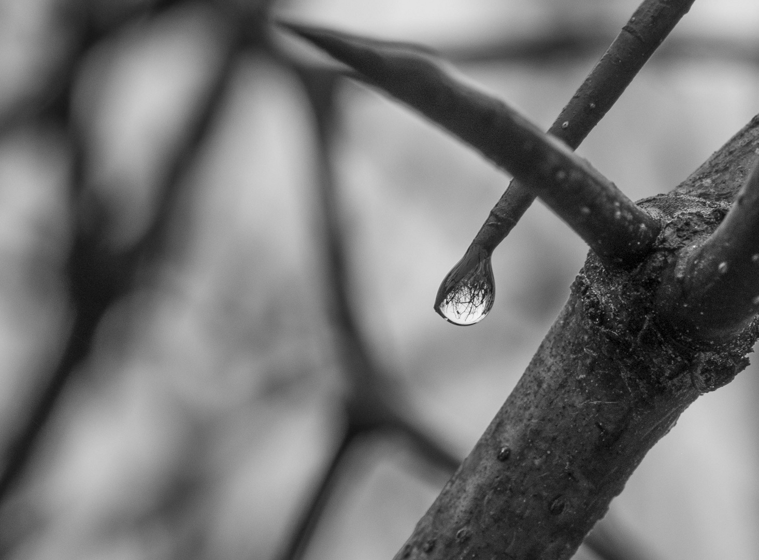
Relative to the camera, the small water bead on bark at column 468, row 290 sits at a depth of 6.7 centimetres.
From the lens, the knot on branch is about 6.5 centimetres away.
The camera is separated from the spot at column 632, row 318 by 6.6 centimetres.
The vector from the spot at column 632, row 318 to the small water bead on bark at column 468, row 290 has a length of 1.1 centimetres.
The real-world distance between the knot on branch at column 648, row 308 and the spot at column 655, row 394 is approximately 0.6 centimetres.
